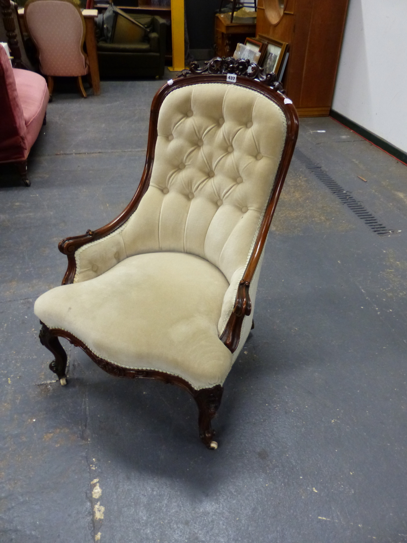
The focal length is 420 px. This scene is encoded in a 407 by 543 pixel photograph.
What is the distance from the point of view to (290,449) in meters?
1.37

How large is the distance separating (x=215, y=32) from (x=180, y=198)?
541 centimetres

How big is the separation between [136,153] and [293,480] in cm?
287

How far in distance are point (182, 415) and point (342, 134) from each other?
3.38 meters

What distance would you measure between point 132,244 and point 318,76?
3431 mm

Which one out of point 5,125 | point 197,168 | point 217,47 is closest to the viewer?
point 197,168

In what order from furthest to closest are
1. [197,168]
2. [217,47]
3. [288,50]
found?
[217,47], [288,50], [197,168]

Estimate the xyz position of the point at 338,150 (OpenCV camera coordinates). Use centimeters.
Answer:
(116, -104, 363)

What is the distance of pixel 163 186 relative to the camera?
160cm

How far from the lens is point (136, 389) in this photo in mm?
1555

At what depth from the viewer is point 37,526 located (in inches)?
46.2

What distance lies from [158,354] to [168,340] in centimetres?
5

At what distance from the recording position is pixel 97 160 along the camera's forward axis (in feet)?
11.1

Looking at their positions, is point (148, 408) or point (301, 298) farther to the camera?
point (301, 298)

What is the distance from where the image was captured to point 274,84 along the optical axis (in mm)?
1353

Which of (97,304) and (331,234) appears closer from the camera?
(97,304)

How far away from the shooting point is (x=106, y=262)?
1536mm

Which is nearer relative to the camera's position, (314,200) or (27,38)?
(314,200)

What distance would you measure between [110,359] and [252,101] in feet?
3.03

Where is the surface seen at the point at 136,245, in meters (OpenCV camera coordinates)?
(-0.25, -0.10, 1.60)

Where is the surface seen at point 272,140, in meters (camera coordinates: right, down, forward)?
(0.22, -0.42, 1.34)

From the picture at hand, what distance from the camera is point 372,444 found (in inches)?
54.5

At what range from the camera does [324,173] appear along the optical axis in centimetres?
324
